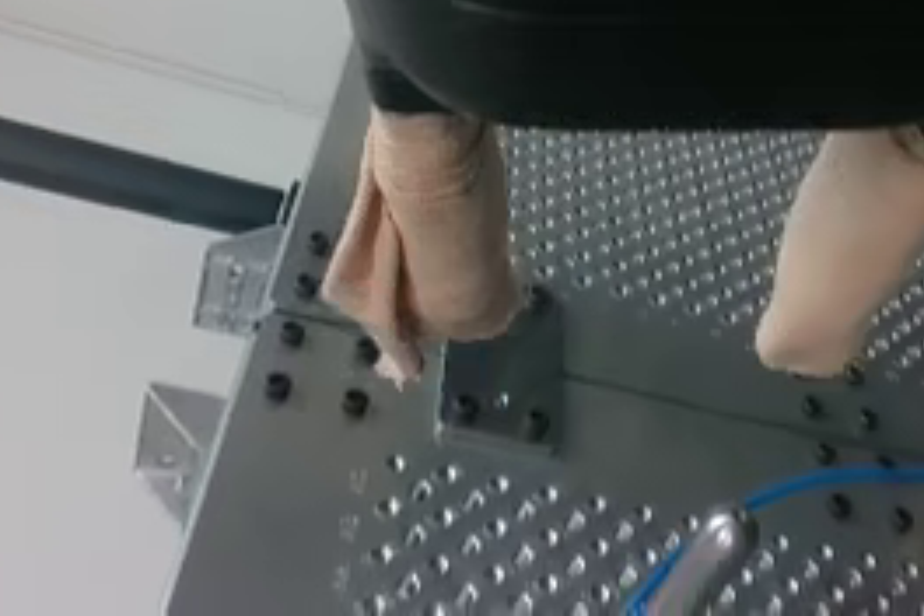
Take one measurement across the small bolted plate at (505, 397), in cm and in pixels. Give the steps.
Physical size ≈ 5.2 cm
Edge pixels: (447, 360), (562, 369)
Apparent size = √((562 - 447)² + (369 - 360)²) = 115 px
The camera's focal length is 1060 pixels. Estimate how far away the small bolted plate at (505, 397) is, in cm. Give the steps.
Depth = focal length · physical size / apparent size = 1060 · 5.2 / 115 = 47.9 cm
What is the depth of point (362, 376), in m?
0.429
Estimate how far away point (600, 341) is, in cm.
49.7
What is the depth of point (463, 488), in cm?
40.3
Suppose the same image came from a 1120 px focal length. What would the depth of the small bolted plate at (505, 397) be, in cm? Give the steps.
Depth = focal length · physical size / apparent size = 1120 · 5.2 / 115 = 50.6 cm
